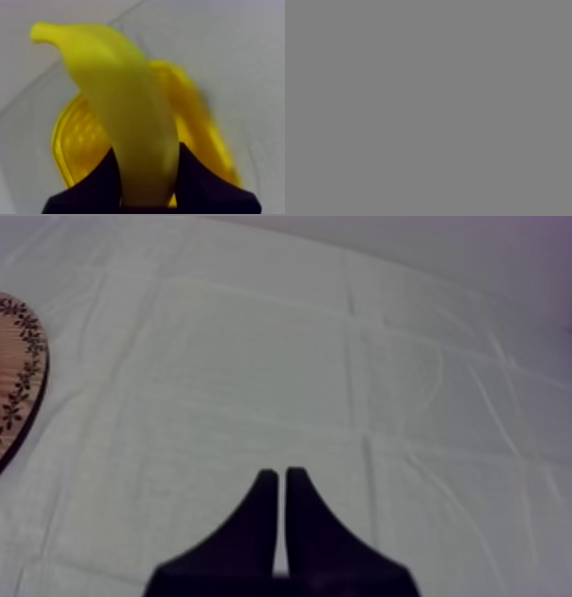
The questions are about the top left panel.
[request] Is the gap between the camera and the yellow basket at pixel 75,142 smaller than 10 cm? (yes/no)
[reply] no
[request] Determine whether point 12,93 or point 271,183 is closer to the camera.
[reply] Point 271,183 is closest.
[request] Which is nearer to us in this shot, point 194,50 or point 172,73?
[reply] Pretty sure it's point 172,73.
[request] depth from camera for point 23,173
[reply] It's roughly 43.7 cm from the lens.
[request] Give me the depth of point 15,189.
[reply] It's about 44.8 cm away.
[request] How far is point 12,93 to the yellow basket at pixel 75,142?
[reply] Around 28.5 cm, point to point.
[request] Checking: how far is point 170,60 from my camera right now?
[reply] 33.8 cm, roughly.
